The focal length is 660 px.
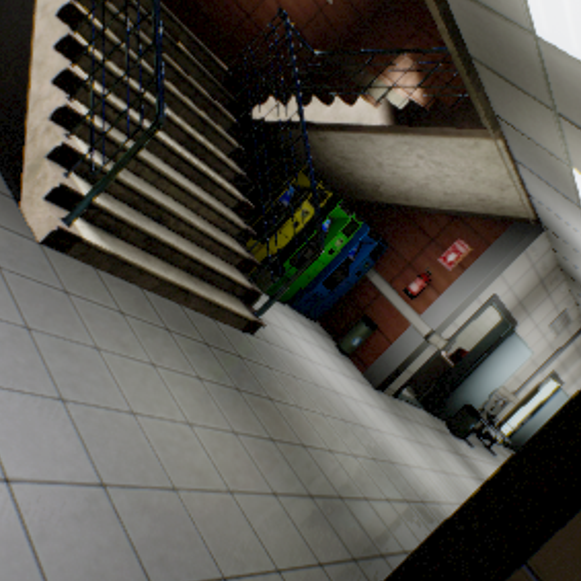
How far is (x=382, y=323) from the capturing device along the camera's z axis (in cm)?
964

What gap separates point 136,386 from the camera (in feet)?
12.8

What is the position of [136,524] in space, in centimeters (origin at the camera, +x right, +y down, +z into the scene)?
(-65, 99, 293)

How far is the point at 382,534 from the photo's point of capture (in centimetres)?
511

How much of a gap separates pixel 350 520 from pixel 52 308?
8.37ft

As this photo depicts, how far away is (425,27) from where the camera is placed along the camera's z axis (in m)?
10.8

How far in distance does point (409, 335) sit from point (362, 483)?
3962mm

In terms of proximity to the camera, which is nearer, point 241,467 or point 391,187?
point 241,467

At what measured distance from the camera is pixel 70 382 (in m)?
3.40

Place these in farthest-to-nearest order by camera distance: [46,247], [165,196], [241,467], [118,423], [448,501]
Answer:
[448,501]
[165,196]
[46,247]
[241,467]
[118,423]

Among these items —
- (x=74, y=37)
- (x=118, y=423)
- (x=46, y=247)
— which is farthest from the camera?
(x=74, y=37)

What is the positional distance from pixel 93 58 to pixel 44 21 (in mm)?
673

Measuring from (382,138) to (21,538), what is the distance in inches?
249

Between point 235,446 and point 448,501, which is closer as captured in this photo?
point 235,446

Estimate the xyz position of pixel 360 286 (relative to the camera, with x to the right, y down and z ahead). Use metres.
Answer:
(1.09, -0.09, 10.00)

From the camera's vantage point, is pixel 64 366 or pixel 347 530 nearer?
pixel 64 366

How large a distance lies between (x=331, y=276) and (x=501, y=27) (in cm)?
510

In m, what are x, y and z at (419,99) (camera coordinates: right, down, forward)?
(2.13, -3.14, 10.44)

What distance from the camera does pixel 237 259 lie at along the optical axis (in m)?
6.67

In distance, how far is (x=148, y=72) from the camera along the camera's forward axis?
19.6ft

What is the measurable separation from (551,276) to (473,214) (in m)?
2.29

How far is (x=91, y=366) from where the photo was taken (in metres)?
3.69

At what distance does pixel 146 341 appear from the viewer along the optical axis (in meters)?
4.53
